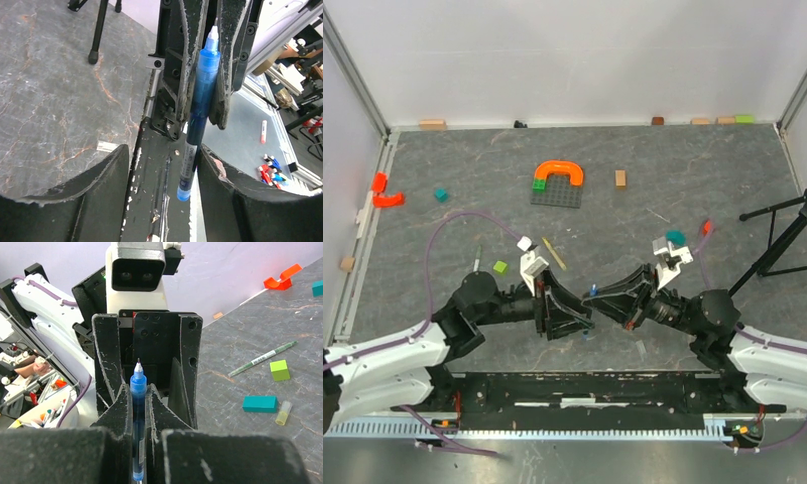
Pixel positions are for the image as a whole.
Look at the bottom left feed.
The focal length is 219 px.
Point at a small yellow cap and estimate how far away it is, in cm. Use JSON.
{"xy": [283, 412], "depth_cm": 32.6}
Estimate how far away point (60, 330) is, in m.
0.446
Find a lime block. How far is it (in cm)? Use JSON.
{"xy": [279, 370], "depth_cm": 37.2}
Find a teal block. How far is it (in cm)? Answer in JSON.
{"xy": [259, 403], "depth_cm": 35.8}
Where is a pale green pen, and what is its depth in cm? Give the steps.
Pixel: (263, 358)
Endpoints: (228, 375), (296, 341)
Apparent size = sqrt((296 - 228)^2 + (375 - 341)^2) = 76 px
True size: about 14.5 cm
Depth = focal length * true size / apparent size = 219 * 14.5 / 76 = 41.8 cm
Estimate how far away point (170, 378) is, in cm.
21.5
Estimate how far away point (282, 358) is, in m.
0.421
